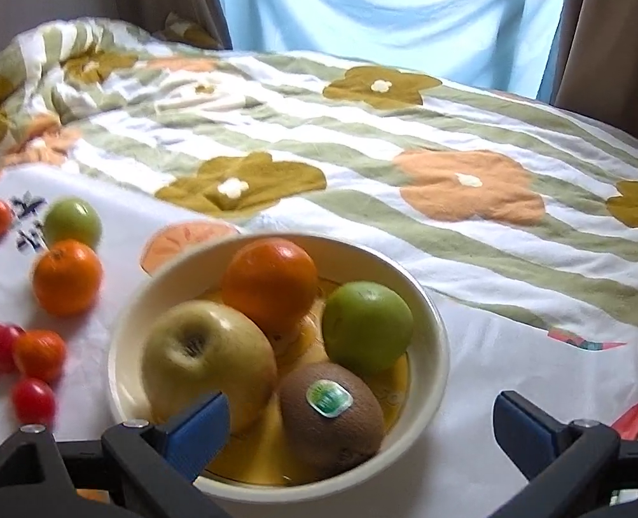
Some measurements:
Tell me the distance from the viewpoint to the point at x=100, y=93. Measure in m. Approximately 1.153m
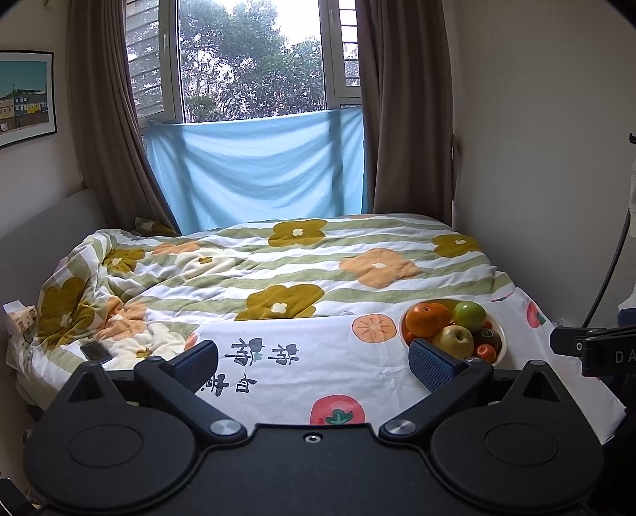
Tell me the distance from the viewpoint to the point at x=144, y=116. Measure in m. Approximately 1.409m
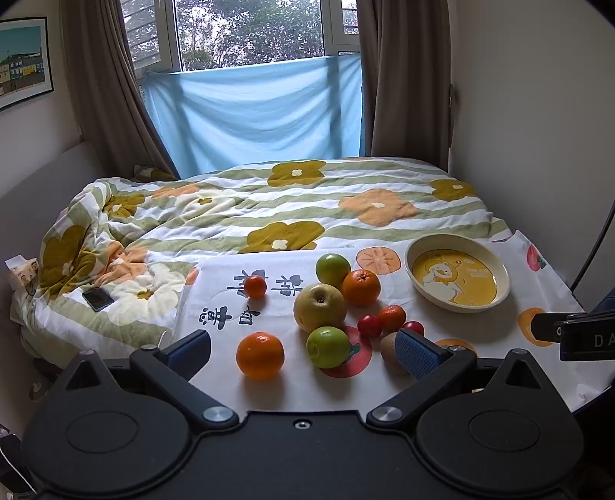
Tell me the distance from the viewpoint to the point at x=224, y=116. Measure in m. Approximately 1.507m
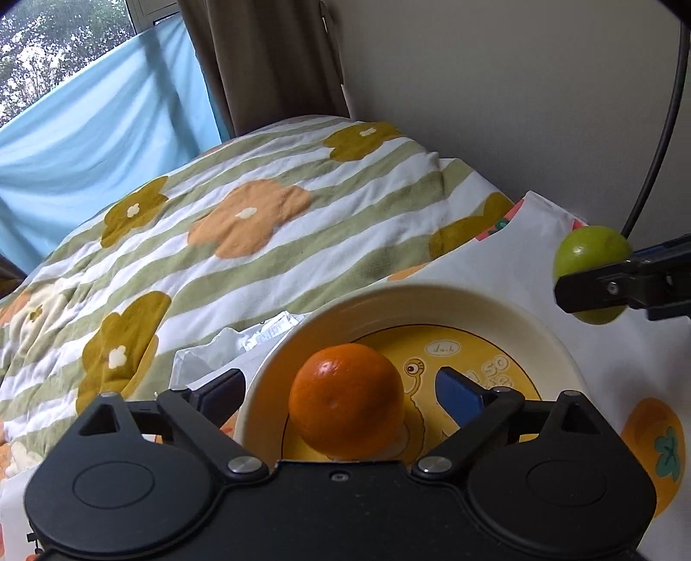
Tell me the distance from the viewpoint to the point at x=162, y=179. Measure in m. Approximately 0.886m
